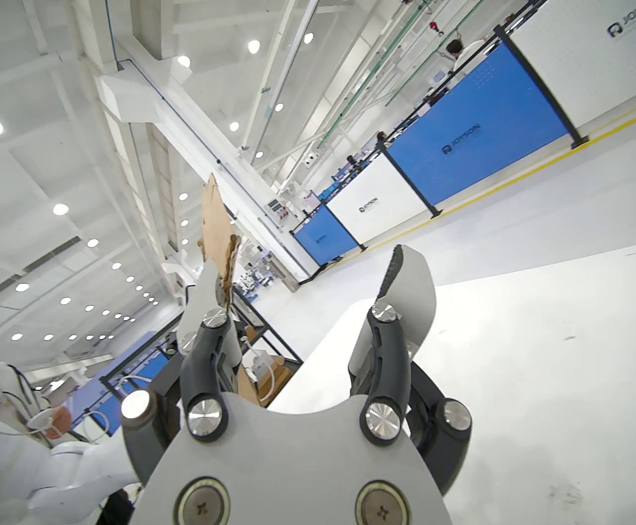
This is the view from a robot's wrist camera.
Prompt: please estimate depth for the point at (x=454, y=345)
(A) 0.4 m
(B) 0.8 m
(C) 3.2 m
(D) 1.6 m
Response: A

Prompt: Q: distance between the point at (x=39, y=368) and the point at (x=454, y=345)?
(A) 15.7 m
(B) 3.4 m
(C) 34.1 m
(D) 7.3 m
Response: D

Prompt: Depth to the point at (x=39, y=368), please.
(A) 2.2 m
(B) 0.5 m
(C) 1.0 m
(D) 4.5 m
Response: D

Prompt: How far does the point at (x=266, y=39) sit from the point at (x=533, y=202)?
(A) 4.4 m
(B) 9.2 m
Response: A

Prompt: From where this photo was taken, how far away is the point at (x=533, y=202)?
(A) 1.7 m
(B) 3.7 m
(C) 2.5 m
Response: A

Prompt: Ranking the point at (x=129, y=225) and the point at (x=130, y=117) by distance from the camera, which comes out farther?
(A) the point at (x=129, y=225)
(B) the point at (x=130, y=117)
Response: A

